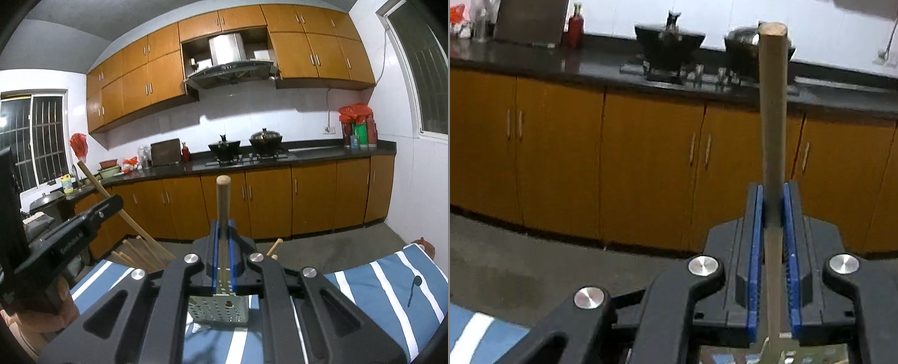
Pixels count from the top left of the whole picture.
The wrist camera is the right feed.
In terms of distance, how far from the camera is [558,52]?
65.03 inches

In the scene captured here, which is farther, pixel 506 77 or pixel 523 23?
pixel 523 23

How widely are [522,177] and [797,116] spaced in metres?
1.176

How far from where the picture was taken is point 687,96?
132.5 cm

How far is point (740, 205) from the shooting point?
1504 millimetres

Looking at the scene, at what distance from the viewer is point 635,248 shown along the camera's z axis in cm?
167.1

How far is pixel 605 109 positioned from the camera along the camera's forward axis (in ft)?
4.475

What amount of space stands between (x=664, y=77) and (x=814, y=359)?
1.259 meters

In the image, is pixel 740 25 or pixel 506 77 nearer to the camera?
pixel 506 77

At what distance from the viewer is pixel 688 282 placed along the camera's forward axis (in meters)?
0.080

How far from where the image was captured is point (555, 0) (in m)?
1.701

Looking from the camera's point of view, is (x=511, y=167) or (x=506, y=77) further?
(x=511, y=167)

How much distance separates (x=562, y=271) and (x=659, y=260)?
17.17 inches

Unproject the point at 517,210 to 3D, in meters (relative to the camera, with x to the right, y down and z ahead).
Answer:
(-0.725, 0.161, 1.598)

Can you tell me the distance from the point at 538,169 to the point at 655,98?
59.9cm

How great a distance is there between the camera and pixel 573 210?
5.140ft

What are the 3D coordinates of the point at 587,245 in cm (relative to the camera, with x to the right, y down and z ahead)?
(-40.6, 30.1, 167.4)
